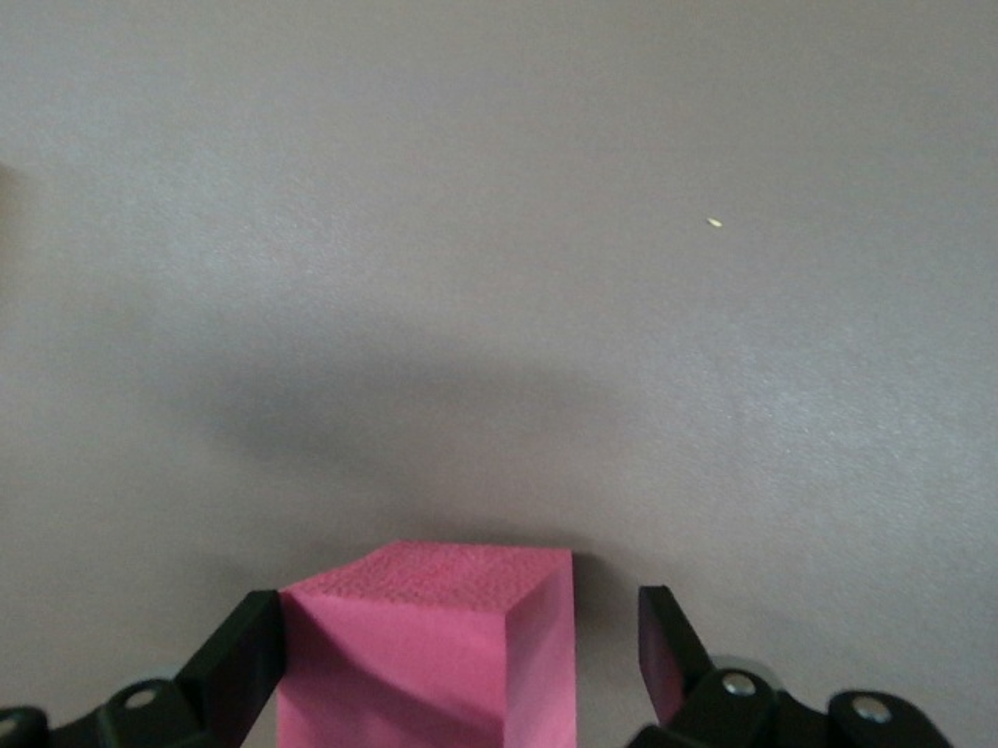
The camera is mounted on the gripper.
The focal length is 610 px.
**Question:** Sideways move to line up with the pink block, please. Use mm. Reply in plain English.
**Answer:** 6 millimeters to the left to line up with the pink block.

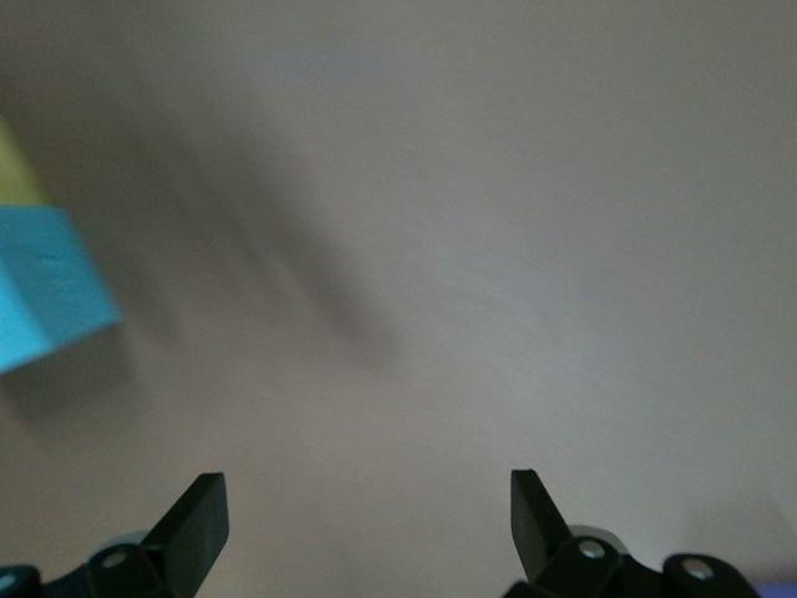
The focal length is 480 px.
**Question:** Sideways move to line up with the light blue block @ 56,299, please. Use mm. Reply in plain English.
**Answer:** 131 millimeters to the left to line up with the light blue block @ 56,299.

